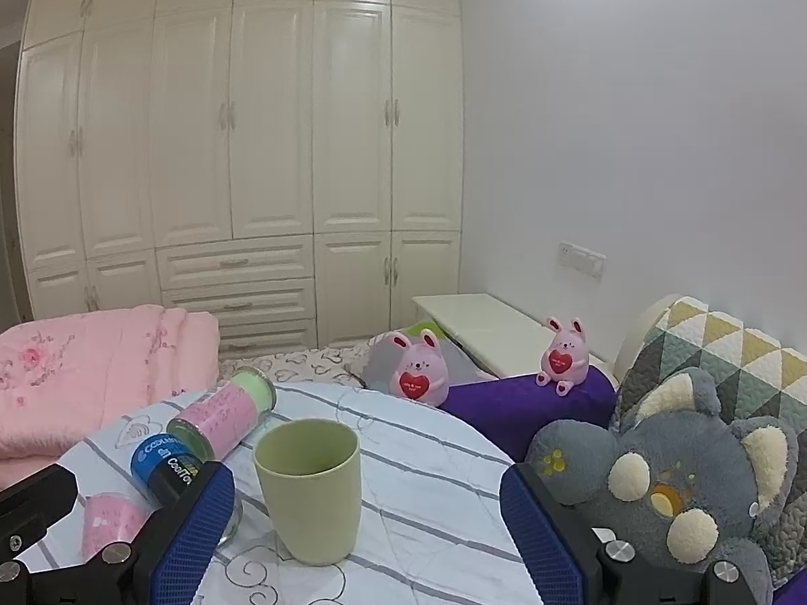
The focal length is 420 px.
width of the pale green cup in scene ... 6.9 cm
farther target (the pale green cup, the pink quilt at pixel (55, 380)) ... the pink quilt
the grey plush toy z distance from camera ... 53.1 cm
